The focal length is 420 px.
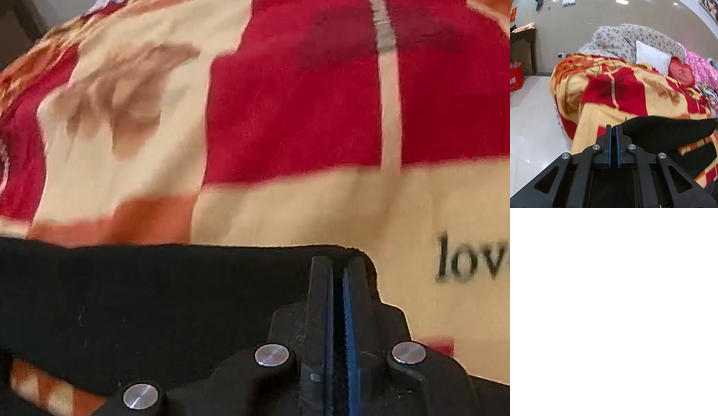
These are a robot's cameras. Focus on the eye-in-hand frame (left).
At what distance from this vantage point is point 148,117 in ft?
1.110

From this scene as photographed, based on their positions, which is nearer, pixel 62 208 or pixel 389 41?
pixel 389 41

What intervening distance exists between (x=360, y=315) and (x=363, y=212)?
0.149 metres

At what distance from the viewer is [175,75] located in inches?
12.93

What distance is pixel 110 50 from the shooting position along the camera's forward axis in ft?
1.583

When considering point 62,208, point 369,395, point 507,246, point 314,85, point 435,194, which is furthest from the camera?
point 62,208

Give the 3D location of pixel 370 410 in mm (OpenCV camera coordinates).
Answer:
(19, 37, 68)

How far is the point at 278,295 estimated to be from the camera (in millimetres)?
183

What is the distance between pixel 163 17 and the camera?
0.464 meters

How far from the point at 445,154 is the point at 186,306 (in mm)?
165

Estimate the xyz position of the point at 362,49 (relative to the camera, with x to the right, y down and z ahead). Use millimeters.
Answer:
(68, -102, 252)

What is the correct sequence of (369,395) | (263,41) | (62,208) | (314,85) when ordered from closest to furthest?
(369,395) → (314,85) → (263,41) → (62,208)

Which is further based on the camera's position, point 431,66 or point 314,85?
point 314,85

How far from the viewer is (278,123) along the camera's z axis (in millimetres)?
270

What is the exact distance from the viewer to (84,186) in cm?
37.6

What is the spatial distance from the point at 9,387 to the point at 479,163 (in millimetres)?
384

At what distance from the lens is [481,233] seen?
0.204 metres

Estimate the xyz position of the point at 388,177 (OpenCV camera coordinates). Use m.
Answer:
(0.076, -0.017, 0.232)

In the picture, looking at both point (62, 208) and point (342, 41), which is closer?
point (342, 41)

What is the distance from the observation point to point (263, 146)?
0.273m

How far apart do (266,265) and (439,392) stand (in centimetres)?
12.7

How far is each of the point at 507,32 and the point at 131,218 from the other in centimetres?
31.7

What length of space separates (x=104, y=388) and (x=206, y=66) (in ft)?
0.791
